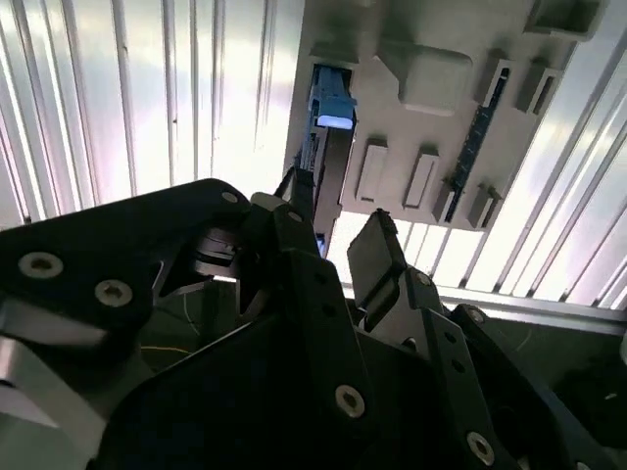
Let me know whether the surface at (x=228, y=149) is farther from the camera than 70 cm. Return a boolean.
False

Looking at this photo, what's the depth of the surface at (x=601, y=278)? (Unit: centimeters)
42.4 cm

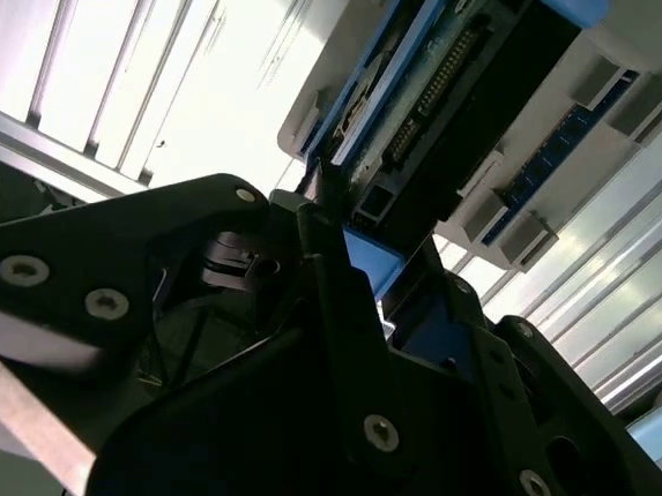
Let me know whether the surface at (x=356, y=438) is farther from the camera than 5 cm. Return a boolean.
True

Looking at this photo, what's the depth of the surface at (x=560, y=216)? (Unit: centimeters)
33.1 cm

